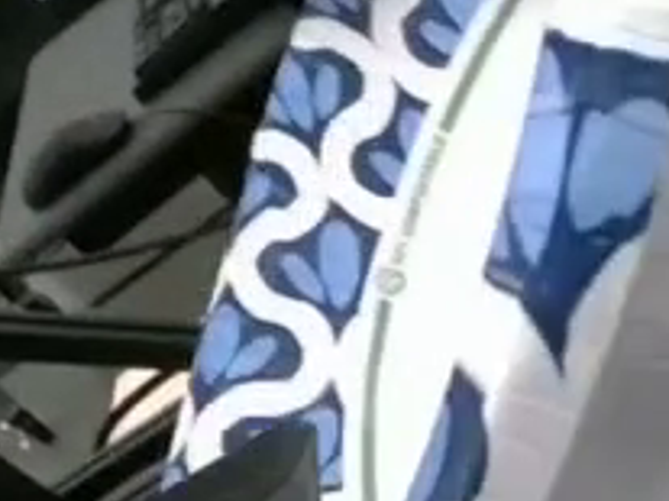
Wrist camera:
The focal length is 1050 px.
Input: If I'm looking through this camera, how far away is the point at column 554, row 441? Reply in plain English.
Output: 3.2 in, roughly.
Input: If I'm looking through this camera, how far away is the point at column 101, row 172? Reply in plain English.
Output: 33.9 in, roughly.
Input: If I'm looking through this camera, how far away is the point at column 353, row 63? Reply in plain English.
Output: 9.0 in, roughly.
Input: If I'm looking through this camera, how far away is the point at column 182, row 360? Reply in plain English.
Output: 26.4 in, roughly.
